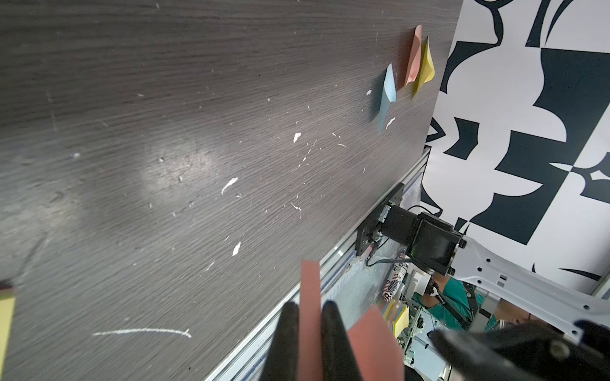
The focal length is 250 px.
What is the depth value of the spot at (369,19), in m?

0.252 metres

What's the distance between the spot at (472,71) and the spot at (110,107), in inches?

28.6 inches

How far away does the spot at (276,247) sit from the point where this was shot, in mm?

266 millimetres

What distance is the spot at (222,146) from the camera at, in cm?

16.7 centimetres

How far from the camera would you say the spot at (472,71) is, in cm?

59.4 centimetres

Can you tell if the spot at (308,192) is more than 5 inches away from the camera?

yes

